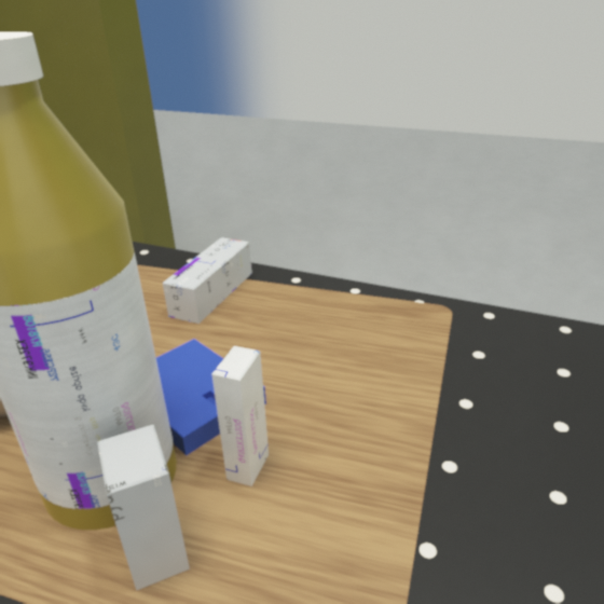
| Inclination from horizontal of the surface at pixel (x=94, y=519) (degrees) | 90 |
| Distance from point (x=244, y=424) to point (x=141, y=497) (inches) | 2.3 |
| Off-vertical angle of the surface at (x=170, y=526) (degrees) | 0 |
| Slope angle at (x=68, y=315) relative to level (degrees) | 90 |
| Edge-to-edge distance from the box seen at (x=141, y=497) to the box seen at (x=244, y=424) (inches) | 1.2 |
